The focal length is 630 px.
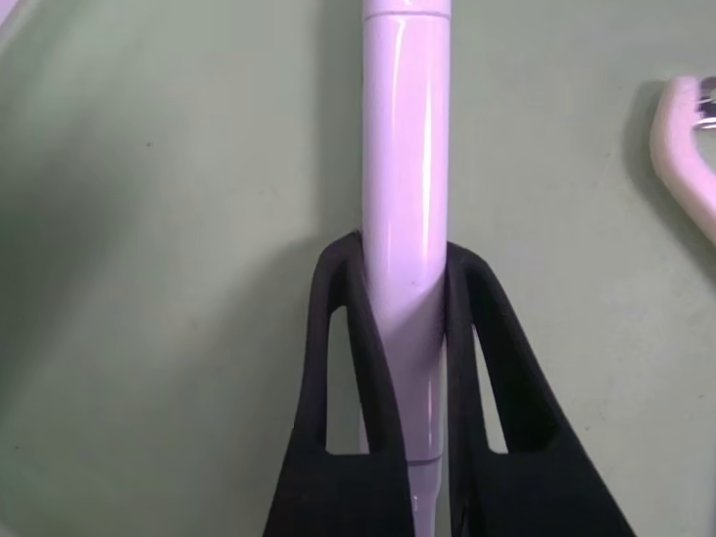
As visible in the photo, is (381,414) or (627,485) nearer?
(381,414)

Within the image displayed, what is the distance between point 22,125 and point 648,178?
0.437 feet

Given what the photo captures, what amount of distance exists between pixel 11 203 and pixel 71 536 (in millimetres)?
77

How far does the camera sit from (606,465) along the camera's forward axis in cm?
13.8

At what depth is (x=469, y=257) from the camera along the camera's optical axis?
0.146m

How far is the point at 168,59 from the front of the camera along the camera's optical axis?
13.3 cm

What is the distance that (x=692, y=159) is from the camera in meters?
0.123

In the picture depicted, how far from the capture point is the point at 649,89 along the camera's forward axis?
13.1 cm

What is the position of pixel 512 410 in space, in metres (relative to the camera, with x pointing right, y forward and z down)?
(0.029, 0.119, 0.027)

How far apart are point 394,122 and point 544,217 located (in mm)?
38

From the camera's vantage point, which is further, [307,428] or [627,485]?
[627,485]

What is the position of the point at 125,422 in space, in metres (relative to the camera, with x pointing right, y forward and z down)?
(-0.052, 0.141, 0.035)

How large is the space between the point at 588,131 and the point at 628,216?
0.77 inches

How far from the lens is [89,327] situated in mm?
139

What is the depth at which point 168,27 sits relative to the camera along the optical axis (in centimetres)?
13.3

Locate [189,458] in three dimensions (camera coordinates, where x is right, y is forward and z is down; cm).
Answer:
(-3.8, 14.1, 4.3)

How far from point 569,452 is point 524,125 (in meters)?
0.067

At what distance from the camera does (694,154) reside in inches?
4.85

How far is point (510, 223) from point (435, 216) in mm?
17

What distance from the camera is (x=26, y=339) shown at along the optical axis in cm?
14.0

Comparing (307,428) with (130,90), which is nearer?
(307,428)
